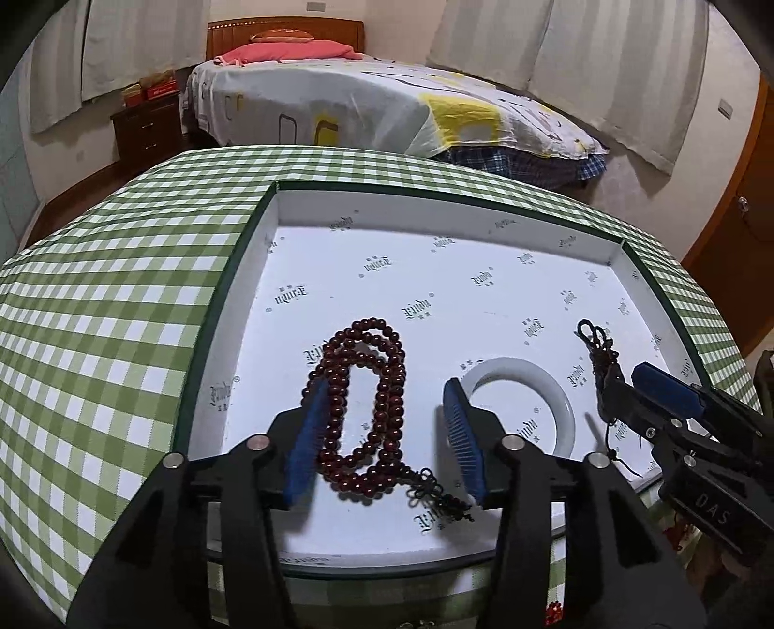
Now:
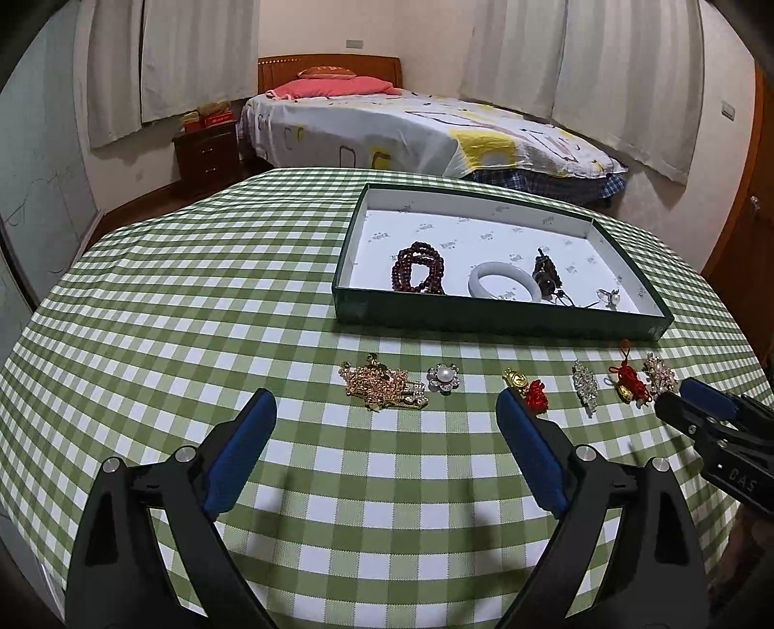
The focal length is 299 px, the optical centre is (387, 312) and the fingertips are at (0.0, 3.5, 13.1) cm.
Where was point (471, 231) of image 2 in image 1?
[456, 268]
